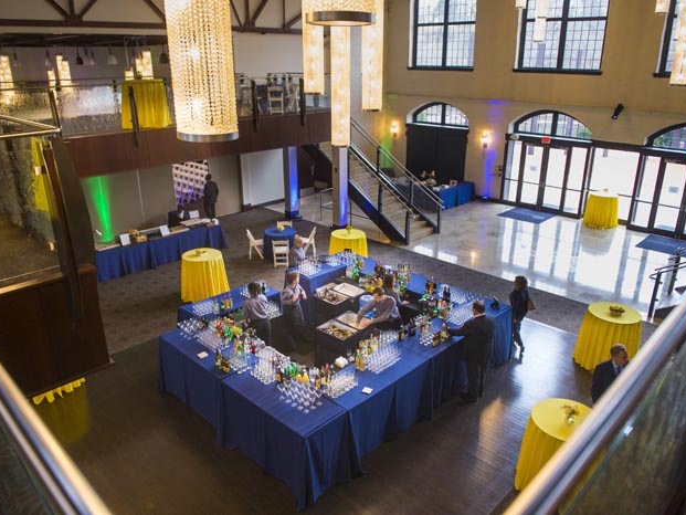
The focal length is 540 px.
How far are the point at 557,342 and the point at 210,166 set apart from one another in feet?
39.3

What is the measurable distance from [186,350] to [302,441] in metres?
2.59

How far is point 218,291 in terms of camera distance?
11419 millimetres

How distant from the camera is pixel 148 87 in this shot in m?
11.7

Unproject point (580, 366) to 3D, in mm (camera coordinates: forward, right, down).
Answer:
(8895, 3924, 1798)

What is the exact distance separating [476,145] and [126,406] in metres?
15.6

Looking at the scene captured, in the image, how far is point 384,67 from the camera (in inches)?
845

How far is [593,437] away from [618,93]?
58.7 ft

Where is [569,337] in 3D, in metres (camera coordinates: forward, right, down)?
(9.84, 4.14, 1.46)

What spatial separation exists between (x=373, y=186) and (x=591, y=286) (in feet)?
23.9

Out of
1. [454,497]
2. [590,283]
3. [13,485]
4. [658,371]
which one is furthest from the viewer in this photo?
[590,283]

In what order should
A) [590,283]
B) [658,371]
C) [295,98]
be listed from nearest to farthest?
1. [658,371]
2. [590,283]
3. [295,98]

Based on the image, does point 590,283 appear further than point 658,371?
Yes

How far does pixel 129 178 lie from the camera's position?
15298 mm

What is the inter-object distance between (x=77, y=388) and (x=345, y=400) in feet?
14.7

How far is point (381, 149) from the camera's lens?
17.4 metres

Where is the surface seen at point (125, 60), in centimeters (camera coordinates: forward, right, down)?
(1832, -741, -672)

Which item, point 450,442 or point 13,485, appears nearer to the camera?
point 13,485

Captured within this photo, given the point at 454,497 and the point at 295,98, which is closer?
the point at 454,497

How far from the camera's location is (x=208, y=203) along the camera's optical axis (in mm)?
15762

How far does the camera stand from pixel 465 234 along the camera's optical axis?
15.9 meters

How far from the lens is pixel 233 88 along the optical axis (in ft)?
11.0

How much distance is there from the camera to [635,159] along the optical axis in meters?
16.4
